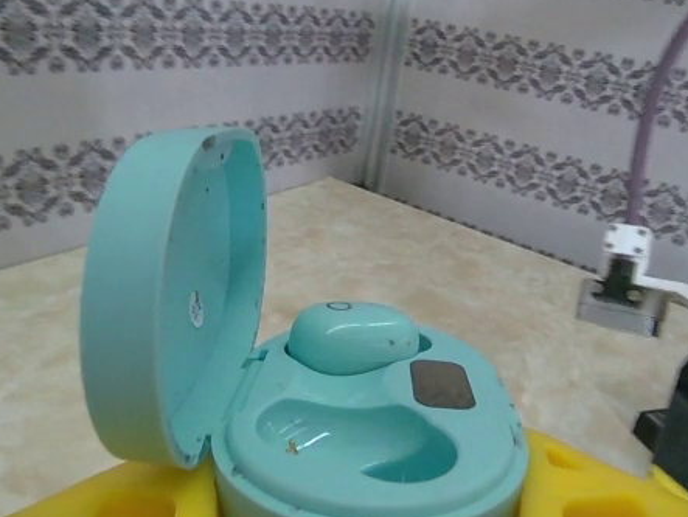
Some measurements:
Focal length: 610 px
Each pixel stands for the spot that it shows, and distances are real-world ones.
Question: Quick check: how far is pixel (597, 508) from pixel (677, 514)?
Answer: 0.3 in.

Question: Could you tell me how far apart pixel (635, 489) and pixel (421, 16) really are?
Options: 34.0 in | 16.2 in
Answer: 34.0 in

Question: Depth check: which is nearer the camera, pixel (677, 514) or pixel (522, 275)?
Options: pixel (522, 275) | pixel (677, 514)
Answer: pixel (677, 514)

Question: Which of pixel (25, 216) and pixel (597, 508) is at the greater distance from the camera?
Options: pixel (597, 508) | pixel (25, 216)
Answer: pixel (25, 216)

